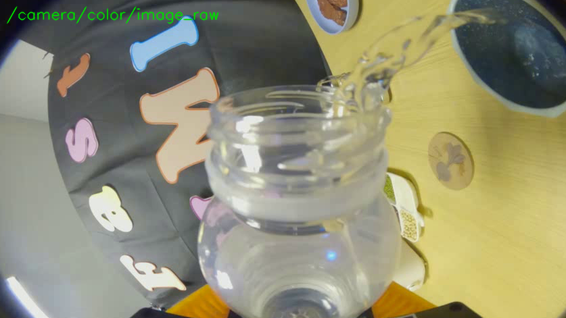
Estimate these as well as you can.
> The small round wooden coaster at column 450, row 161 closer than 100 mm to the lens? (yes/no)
no
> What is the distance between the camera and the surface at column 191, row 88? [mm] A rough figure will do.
676
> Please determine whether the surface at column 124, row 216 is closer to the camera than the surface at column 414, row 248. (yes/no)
no
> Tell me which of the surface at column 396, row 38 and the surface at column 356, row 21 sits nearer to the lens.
surface at column 396, row 38
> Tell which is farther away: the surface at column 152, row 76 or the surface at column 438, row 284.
surface at column 152, row 76
